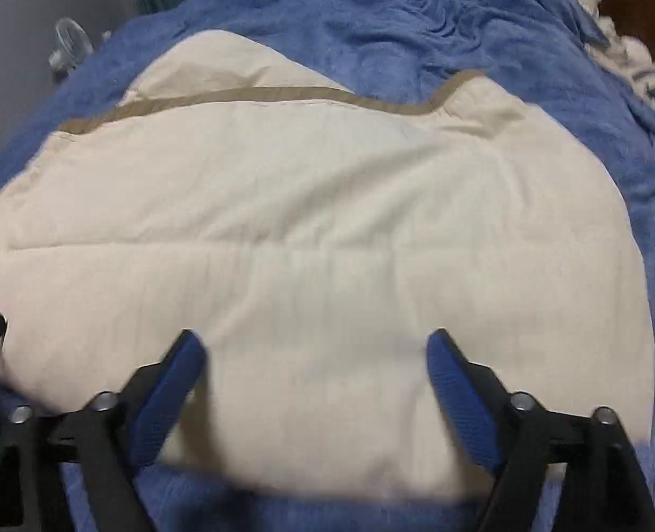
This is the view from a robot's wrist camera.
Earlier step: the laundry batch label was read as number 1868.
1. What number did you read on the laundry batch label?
Number 1868.
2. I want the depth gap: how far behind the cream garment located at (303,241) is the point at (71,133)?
~14.5 centimeters
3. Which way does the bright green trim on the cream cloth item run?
The trim is brown rather than bright green, and it runs across the item near its far edge.
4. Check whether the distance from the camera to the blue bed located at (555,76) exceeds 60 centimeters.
No
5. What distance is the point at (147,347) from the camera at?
~11.3 centimeters
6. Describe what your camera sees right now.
A cream cloth item with a brown trim is spread out on a rumpled blue fabric surface. Two dark gripper fingers with blue textured pads reach in from the bottom corners. A clear round object is partly visible at the upper left.
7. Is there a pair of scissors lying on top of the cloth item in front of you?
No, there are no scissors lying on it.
